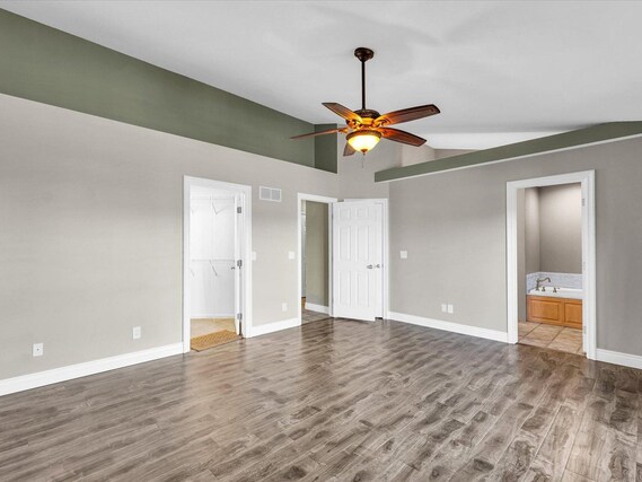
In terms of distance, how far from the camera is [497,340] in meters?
4.95

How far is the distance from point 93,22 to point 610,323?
635cm

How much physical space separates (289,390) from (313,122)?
455 centimetres

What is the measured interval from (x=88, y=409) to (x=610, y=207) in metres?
5.66

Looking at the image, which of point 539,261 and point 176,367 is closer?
point 176,367

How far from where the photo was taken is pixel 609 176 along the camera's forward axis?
402 cm

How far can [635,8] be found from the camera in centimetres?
211

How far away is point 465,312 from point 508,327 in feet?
2.02

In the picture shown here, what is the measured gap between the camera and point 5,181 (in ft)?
10.3

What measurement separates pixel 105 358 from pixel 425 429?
3301 millimetres

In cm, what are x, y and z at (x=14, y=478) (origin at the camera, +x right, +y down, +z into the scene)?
(-182, 141, 205)

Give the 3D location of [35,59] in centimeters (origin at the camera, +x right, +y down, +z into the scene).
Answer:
(-283, -180, 342)

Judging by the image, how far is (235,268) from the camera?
203 inches

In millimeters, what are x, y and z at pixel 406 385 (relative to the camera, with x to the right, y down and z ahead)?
(832, 1404, 3399)

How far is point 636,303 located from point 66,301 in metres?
6.03

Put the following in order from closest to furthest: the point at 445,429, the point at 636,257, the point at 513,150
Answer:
the point at 445,429 → the point at 636,257 → the point at 513,150

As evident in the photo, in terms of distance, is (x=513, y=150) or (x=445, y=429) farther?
(x=513, y=150)

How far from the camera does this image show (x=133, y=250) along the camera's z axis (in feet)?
13.0

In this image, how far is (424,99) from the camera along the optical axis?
4.25m

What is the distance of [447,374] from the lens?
12.2ft

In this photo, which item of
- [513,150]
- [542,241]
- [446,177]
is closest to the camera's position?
[513,150]

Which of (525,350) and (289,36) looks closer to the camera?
(289,36)

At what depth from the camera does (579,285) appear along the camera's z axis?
20.4 ft
